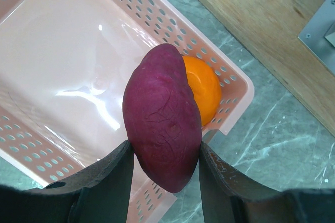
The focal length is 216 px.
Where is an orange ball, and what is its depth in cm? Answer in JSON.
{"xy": [205, 87], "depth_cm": 22.6}
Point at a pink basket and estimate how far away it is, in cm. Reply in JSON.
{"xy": [40, 59], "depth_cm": 26.6}
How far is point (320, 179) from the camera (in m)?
0.34
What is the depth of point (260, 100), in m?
0.33
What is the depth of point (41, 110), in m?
0.27
